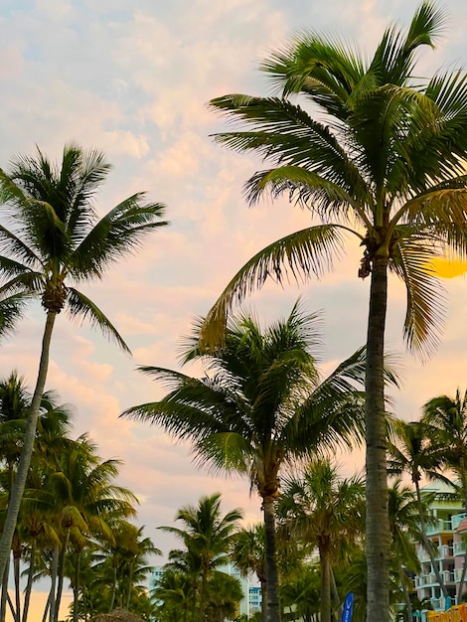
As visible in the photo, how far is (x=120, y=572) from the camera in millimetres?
66750

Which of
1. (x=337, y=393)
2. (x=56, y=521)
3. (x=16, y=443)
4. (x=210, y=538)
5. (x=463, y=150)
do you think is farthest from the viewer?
(x=210, y=538)

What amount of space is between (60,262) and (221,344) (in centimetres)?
895

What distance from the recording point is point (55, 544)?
38.1 meters

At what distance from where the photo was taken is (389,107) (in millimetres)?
10672

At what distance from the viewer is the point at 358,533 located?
3023 cm

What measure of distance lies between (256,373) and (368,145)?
29.9 ft

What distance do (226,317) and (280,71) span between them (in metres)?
3.48

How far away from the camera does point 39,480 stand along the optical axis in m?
37.3

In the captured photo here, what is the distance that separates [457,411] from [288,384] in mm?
23603

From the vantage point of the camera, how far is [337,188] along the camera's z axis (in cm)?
1116

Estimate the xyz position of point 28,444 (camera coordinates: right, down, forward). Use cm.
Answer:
(-480, 312, 1945)

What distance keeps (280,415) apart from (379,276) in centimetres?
851

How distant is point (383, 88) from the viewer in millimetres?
10188

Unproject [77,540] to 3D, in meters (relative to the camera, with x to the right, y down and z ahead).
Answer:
(-7.67, 11.29, 41.03)

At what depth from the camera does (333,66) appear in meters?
11.3

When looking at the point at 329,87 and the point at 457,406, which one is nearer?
the point at 329,87

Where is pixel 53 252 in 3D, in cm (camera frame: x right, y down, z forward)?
(-439, -141, 2025)

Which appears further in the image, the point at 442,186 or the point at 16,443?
the point at 16,443

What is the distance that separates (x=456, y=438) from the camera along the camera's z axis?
1580 inches

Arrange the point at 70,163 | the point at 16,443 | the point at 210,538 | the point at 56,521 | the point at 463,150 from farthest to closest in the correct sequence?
the point at 210,538
the point at 56,521
the point at 16,443
the point at 70,163
the point at 463,150

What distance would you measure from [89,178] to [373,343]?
465 inches

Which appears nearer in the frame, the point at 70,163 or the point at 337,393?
the point at 337,393
